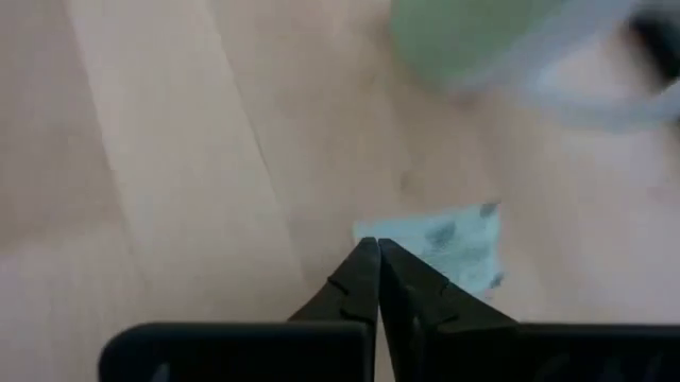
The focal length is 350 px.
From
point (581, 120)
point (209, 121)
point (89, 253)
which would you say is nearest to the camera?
point (89, 253)

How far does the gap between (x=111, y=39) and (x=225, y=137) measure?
54mm

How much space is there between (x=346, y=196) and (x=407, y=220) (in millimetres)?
26

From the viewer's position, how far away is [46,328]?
0.093 m

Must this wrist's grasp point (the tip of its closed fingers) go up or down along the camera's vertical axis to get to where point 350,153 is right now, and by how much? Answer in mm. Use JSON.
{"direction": "up", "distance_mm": 35}

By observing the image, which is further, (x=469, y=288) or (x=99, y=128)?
(x=469, y=288)

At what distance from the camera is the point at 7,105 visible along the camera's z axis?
0.351 feet

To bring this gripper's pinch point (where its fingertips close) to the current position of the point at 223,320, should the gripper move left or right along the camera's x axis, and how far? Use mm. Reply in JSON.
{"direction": "left", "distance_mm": 47}

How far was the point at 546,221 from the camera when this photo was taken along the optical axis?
160 millimetres

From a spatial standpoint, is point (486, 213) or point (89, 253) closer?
point (89, 253)

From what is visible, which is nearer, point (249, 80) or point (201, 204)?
point (201, 204)

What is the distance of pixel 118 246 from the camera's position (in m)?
0.104

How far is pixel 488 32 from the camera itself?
110 millimetres

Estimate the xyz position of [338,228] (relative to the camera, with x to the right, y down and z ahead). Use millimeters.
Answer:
(-1, 13, 128)

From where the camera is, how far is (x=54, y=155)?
0.106 meters

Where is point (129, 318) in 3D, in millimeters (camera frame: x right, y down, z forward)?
(-62, 37, 99)

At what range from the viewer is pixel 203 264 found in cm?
11.0

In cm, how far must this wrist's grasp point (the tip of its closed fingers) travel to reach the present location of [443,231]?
4.4

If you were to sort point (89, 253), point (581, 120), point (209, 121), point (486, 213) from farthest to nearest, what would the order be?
point (581, 120) → point (486, 213) → point (209, 121) → point (89, 253)

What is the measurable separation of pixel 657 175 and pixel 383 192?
17.6 cm

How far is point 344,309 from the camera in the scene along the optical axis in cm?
6.2

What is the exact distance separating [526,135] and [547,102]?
3.1cm

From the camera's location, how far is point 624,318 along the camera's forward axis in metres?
0.156

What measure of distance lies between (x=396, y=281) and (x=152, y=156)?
0.091 meters

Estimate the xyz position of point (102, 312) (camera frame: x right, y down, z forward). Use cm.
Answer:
(-6.9, 3.4, 9.8)

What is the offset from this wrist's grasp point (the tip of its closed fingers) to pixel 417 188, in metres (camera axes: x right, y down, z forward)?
(0.021, -0.021, 0.035)
